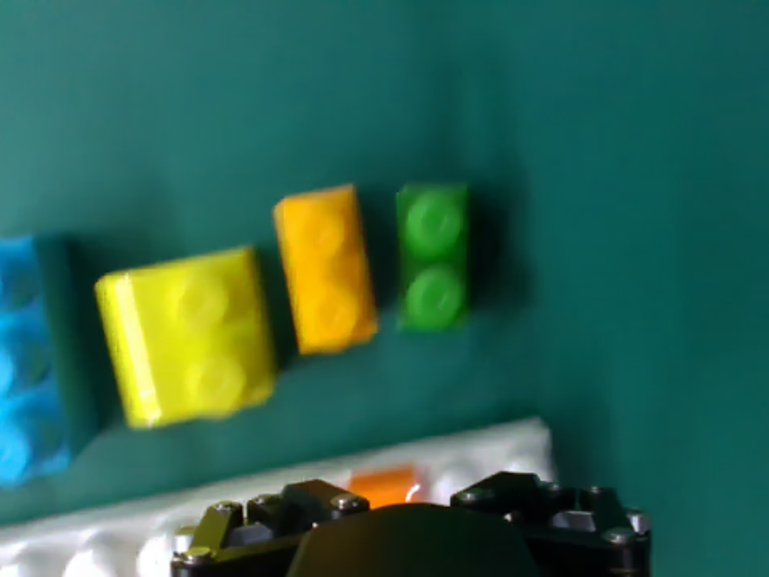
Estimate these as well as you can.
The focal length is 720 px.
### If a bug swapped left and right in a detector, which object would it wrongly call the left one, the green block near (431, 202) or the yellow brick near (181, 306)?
the green block

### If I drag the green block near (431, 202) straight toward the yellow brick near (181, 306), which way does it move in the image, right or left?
left

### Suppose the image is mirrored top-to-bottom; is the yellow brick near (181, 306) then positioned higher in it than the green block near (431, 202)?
yes

